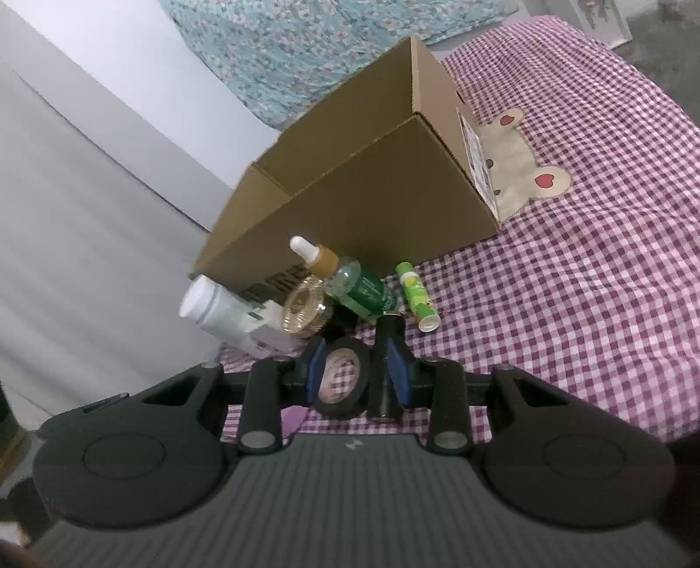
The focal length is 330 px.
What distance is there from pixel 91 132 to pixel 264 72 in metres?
0.838

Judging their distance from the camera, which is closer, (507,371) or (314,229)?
(507,371)

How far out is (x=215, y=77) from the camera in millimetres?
1316

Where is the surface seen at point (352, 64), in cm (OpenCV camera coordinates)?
(-1.6, -92.9, 127.2)

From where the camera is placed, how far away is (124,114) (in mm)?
887

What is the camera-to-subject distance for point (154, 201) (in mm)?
1225

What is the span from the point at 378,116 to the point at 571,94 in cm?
24.1

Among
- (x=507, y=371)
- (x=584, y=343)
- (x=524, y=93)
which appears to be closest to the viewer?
(x=507, y=371)

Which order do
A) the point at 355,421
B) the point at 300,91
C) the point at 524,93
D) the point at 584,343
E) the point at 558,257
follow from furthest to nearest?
the point at 300,91 > the point at 524,93 > the point at 355,421 > the point at 558,257 > the point at 584,343

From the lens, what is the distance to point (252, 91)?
1.377 m

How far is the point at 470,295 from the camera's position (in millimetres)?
235

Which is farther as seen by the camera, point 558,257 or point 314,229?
point 314,229

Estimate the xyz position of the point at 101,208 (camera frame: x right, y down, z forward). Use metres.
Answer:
(-1.037, -0.252, 1.020)

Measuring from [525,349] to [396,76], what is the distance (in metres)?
0.324

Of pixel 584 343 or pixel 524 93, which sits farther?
pixel 524 93

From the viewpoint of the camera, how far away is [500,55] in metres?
0.365

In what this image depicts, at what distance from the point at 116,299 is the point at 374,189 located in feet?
4.065

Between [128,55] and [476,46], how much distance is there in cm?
137.2

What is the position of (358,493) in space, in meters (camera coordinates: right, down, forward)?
(0.000, 0.037, 0.045)

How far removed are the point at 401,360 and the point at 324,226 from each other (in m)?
0.163

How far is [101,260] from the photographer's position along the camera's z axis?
0.990 meters

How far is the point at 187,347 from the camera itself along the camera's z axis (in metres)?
1.219

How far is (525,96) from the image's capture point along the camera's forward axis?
0.975 feet
